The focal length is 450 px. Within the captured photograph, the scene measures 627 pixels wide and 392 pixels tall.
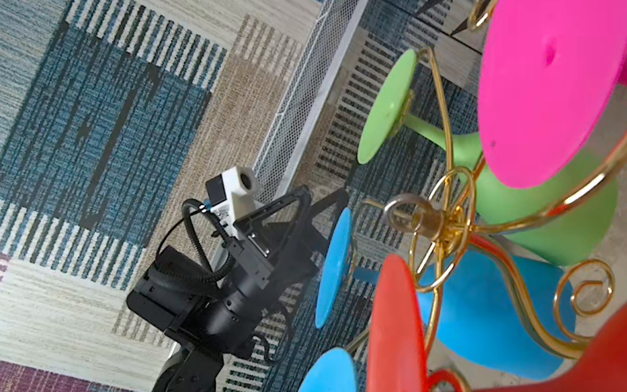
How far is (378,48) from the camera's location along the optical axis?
2.702ft

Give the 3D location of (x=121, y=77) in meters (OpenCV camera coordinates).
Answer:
(-0.275, -0.167, 0.782)

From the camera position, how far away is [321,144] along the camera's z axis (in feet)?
2.730

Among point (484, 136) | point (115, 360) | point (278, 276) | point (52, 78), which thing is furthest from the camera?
point (115, 360)

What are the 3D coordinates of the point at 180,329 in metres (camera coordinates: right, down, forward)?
(-0.132, 0.133, 0.531)

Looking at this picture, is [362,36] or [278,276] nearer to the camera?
[278,276]

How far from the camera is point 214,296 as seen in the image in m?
0.529

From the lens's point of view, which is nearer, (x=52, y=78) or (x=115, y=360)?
(x=52, y=78)

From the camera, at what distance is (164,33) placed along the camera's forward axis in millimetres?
783

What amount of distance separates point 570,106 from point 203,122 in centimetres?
74.5

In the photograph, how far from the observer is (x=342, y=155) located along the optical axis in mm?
838

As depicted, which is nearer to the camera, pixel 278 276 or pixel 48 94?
pixel 278 276

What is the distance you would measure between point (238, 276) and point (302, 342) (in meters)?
0.393

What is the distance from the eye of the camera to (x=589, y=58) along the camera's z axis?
0.097 m

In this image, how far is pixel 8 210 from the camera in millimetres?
783

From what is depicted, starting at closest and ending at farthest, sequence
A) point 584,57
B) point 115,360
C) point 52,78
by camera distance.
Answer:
point 584,57, point 52,78, point 115,360

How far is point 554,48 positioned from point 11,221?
32.69 inches

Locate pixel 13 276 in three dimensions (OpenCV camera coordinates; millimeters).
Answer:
(-420, 111, 794)

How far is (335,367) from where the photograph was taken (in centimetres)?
20.0

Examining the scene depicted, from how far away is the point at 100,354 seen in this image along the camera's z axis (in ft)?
2.694

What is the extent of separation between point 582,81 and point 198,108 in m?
0.749

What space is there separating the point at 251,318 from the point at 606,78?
0.479 metres

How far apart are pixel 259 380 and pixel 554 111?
0.836 m
